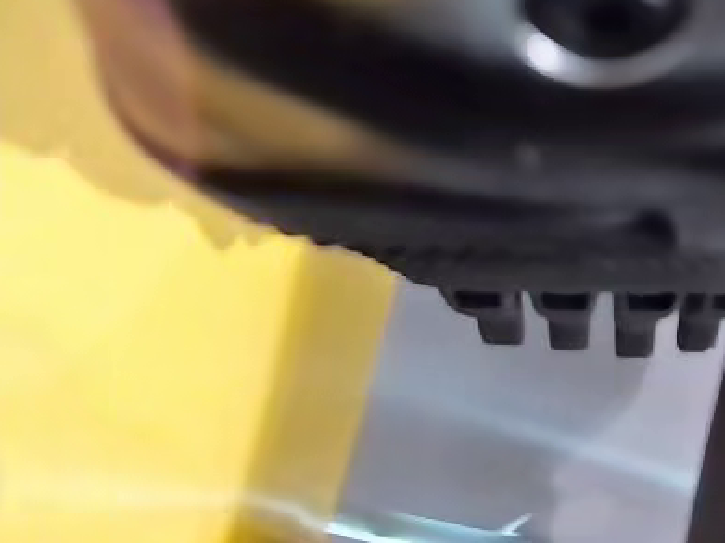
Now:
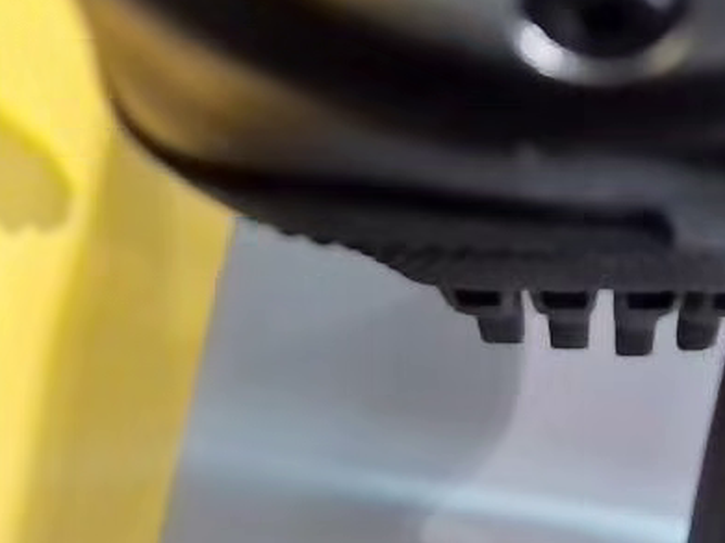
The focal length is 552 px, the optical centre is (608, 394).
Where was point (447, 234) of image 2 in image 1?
on the gripper
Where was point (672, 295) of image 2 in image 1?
on the gripper
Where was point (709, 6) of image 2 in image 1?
on the gripper
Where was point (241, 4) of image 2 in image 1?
on the gripper
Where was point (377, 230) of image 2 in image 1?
on the gripper
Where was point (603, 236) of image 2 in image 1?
on the gripper
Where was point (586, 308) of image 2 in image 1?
on the gripper
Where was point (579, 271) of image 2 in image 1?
on the gripper
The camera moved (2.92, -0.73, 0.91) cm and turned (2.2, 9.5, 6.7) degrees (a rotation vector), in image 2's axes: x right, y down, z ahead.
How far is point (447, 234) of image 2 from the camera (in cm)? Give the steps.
Same point in image 1: it moves with the camera, so can't triangulate
Depth ~ 6.4 cm
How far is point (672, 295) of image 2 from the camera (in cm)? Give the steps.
Same point in image 1: it moves with the camera, so can't triangulate
Depth ~ 10.1 cm
